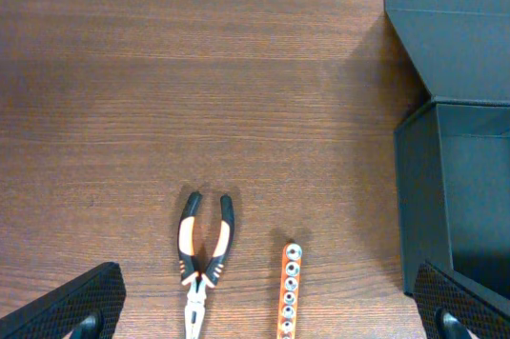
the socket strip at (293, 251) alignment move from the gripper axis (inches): right 0.9; down 5.5
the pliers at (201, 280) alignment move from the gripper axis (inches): left 2.7; down 6.3
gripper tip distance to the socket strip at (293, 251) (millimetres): 222
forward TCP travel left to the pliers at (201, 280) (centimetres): 15.2
